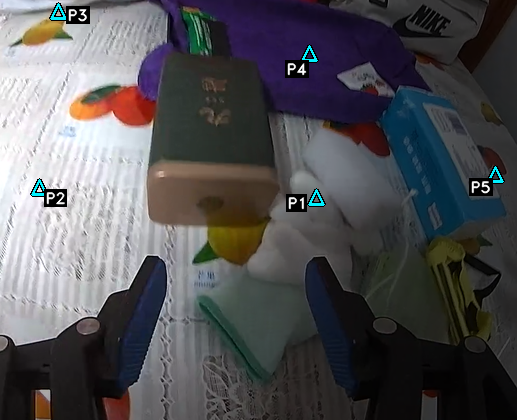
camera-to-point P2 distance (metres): 0.205
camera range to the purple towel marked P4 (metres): 0.376
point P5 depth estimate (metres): 0.376
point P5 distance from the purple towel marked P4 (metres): 0.318
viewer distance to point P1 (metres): 0.229
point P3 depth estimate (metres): 0.310
